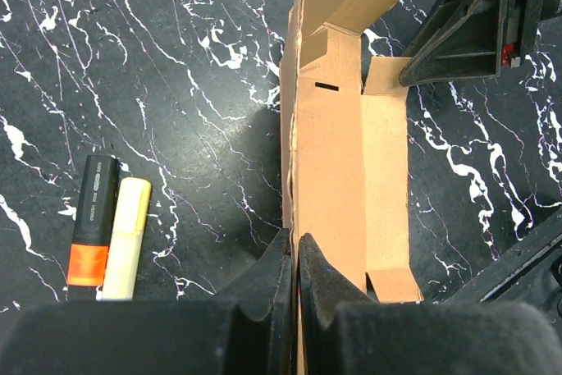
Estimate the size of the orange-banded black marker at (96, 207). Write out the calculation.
True span ≈ 10.5 cm
Endpoints: (84, 286), (104, 156)
Span in the image = √((104 - 84)² + (286 - 156)²) = 132 px
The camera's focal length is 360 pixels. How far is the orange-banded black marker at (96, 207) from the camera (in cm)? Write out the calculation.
Depth = focal length · true span / span in the image = 360 · 10.5 / 132 = 28.6 cm
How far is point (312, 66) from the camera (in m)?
0.30
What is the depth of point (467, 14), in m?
0.26
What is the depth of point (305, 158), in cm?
30.0
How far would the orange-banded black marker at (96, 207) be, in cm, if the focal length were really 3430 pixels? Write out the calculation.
Depth = focal length · true span / span in the image = 3430 · 10.5 / 132 = 272.8 cm
